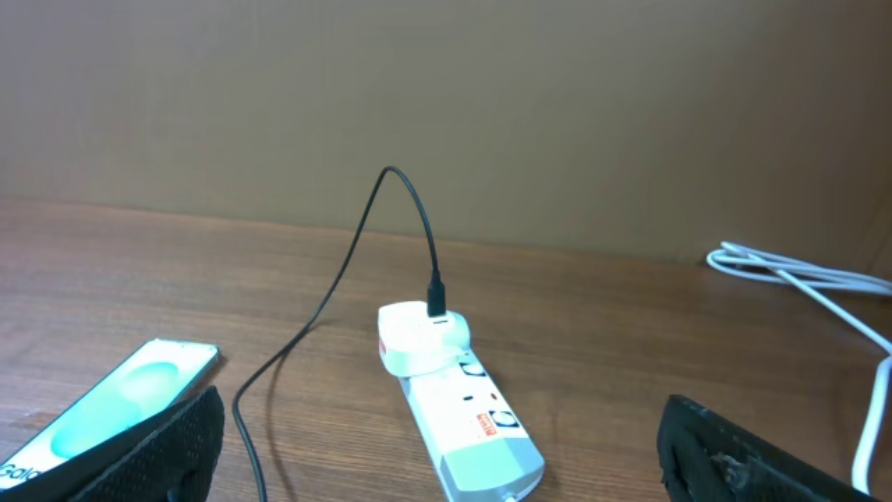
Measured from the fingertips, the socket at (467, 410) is 23.5 centimetres away.
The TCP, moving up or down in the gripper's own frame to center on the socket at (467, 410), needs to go 16.2 centimetres down.
